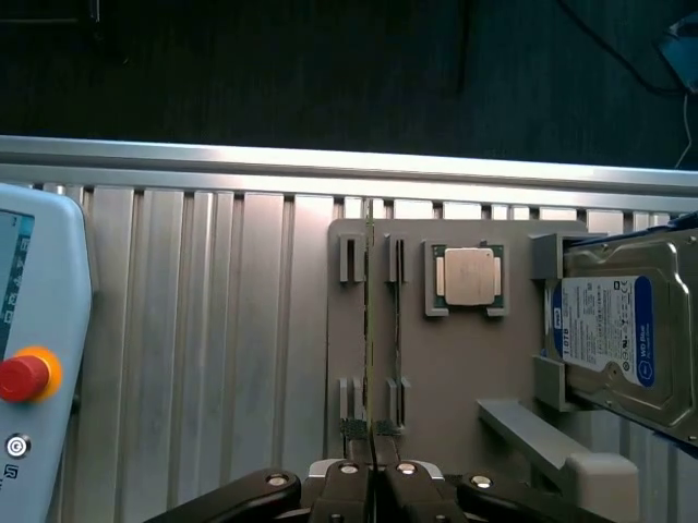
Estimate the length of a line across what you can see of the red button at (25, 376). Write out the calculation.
Physical size ≈ 2.8 cm
Edge pixels: (25, 356), (25, 400)
Size in pixels = 400 − 356 = 44 px
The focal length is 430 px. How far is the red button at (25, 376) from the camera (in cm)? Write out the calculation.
Distance from the camera = focal length × physical size / size in pixels = 430 × 2.8 / 44 = 27.4 cm
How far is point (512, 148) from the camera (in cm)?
122.2
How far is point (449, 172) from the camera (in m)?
0.348
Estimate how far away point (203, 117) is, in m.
1.180
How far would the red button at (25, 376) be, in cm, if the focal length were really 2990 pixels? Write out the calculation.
Distance from the camera = focal length × physical size / size in pixels = 2990 × 2.8 / 44 = 190.3 cm
